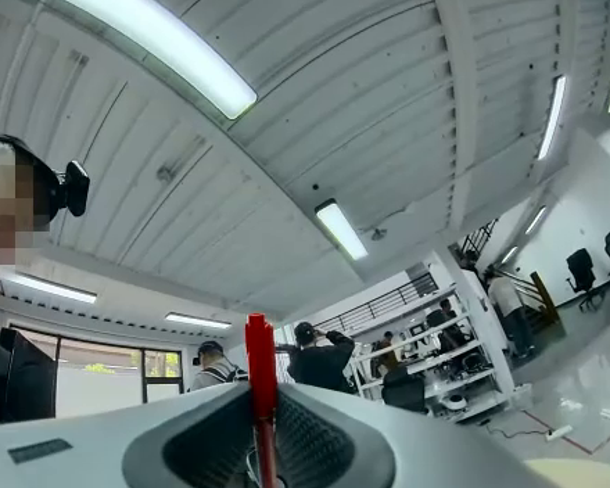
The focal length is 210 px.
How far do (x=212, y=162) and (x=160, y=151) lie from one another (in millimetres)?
396

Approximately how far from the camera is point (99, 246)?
1.506m

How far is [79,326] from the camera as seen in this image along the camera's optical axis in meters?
2.050

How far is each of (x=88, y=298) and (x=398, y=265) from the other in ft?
15.099

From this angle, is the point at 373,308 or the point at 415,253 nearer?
the point at 415,253

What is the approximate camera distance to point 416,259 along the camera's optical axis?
3593 mm

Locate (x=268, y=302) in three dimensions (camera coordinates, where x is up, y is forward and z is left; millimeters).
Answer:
(-1086, 3720, 662)

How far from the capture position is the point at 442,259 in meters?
3.363

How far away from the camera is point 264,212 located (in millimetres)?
2052

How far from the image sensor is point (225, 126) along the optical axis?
1.321 m

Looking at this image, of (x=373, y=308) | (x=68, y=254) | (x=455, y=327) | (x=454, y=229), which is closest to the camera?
(x=68, y=254)

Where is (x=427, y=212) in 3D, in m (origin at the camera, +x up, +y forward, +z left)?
(0.484, 2.984, -1.784)

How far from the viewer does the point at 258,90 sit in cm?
123.0

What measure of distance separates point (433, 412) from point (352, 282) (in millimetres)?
2537

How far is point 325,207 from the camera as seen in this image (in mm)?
1753

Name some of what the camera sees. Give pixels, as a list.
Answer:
- red marker (257, 384)

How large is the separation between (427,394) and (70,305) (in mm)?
5395

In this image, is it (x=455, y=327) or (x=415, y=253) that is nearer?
(x=455, y=327)
